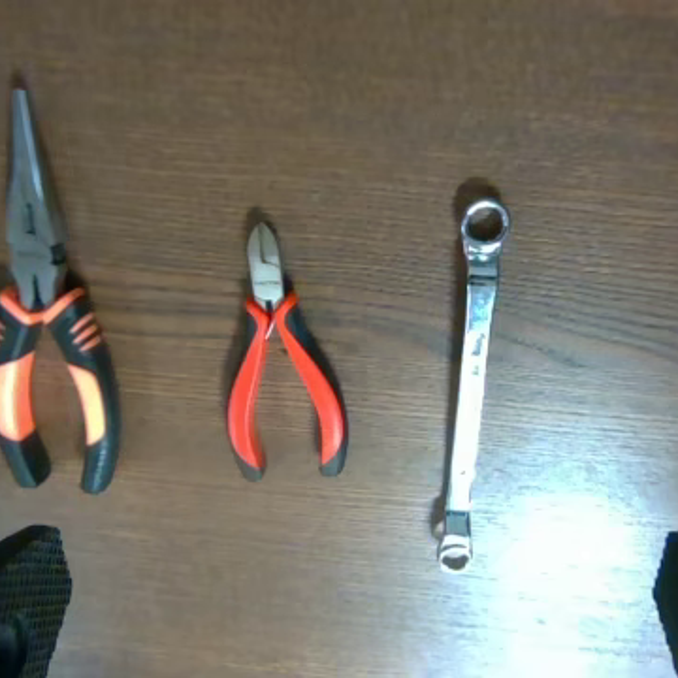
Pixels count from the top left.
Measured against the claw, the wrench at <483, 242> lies right.
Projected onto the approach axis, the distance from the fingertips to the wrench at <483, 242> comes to 15.9 cm.
